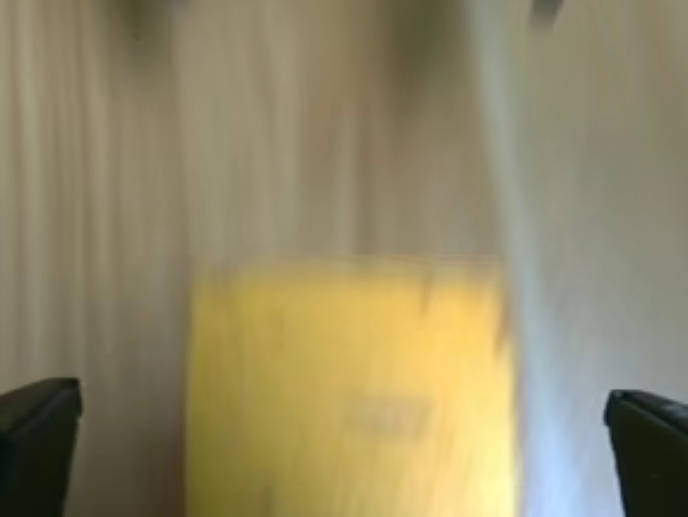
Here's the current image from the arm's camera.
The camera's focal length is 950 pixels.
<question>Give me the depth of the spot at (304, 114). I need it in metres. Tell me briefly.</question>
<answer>Along the camera's viewing axis, the spot at (304, 114) is 0.257 metres out.</answer>
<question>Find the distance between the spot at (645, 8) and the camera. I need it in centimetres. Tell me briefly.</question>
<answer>Measured from the camera, the spot at (645, 8) is 27.0 centimetres away.</answer>
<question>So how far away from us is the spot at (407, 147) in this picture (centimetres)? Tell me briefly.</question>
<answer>The depth of the spot at (407, 147) is 25.5 centimetres.</answer>
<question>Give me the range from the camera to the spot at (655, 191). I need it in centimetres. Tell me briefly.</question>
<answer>Along the camera's viewing axis, the spot at (655, 191) is 25.3 centimetres out.</answer>
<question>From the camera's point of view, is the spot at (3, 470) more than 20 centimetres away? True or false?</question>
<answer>False.</answer>
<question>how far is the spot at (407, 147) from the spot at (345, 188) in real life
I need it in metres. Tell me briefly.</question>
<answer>The real-world distance between the spot at (345, 188) and the spot at (407, 147) is approximately 0.020 metres.</answer>
